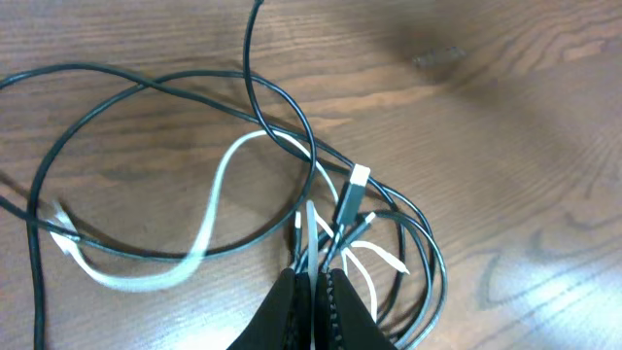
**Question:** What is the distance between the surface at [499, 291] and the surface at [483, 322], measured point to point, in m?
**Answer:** I get 0.038m.

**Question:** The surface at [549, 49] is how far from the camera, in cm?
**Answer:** The camera is 44.1cm from the surface at [549, 49].

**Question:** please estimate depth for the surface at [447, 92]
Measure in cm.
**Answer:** I'd estimate 35.5cm.

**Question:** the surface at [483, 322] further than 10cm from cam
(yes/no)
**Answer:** Yes

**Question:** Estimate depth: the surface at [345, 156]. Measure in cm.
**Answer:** 29.3cm, roughly.

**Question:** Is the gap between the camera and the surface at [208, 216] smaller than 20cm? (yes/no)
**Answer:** No

